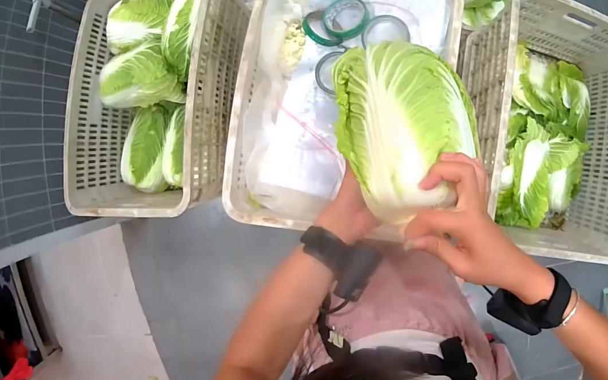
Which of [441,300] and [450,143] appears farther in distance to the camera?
[441,300]

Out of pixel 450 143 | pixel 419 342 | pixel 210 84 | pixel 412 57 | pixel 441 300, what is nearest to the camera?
pixel 450 143

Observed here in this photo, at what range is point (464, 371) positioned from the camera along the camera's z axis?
34.1 centimetres

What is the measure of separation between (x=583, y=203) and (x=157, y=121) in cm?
129.5

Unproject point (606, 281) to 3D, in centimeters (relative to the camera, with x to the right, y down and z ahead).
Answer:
(143.6, 39.4, 118.1)

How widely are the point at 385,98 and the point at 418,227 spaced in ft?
0.433

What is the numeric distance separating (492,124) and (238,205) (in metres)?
0.580

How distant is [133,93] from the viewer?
85.5 cm

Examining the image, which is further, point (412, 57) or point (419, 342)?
point (419, 342)

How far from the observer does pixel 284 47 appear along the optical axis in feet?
2.274

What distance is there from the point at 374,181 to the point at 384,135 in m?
0.046

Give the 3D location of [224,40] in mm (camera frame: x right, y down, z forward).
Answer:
(-228, -396, 867)

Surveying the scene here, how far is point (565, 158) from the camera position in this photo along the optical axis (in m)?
0.808

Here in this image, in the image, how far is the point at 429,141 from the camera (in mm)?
302

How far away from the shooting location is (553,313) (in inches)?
10.03

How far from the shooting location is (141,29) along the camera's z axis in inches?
31.57

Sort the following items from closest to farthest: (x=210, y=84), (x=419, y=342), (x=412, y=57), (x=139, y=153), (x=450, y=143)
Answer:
(x=450, y=143) < (x=412, y=57) < (x=419, y=342) < (x=210, y=84) < (x=139, y=153)

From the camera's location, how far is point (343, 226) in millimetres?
425

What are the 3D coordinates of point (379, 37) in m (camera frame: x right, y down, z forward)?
(0.133, -0.311, 0.650)

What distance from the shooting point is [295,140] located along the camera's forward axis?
2.359 ft

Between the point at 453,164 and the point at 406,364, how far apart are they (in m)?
0.231

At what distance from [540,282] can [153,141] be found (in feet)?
3.293

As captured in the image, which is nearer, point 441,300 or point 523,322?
point 523,322
